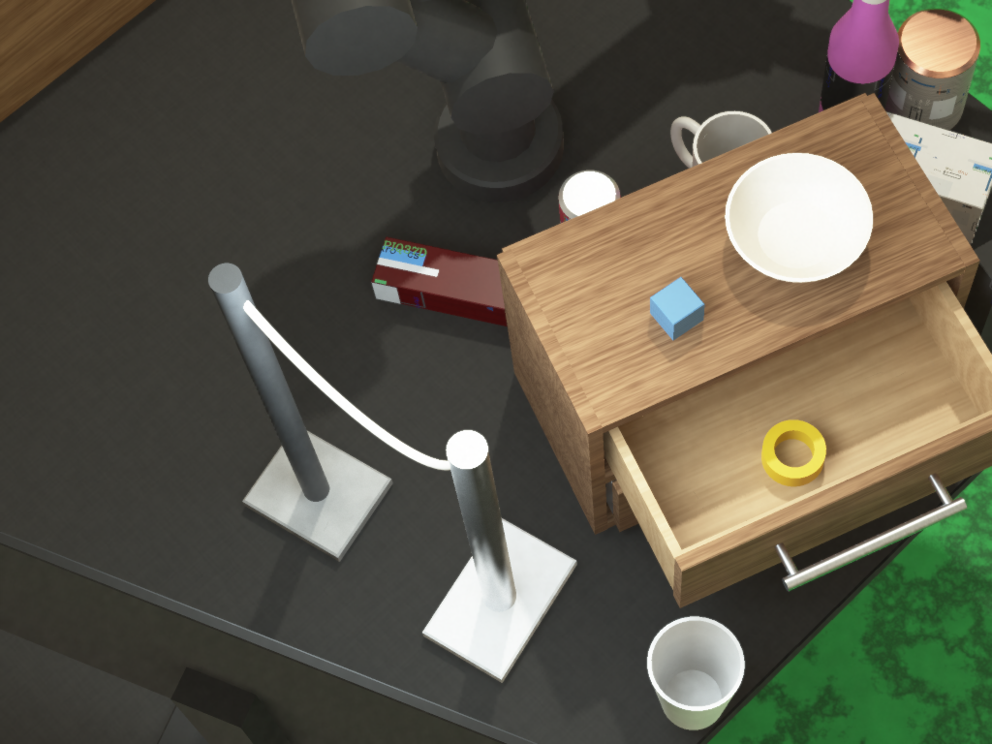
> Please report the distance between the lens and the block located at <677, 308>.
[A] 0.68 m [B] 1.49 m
B
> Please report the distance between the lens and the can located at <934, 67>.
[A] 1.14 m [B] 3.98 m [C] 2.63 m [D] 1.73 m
D
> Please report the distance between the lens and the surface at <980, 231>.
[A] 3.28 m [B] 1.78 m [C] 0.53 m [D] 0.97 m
B
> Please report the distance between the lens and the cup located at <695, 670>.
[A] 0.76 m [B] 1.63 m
B
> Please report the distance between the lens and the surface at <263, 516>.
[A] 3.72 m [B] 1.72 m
B
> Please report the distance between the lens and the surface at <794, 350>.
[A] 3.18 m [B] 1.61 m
B
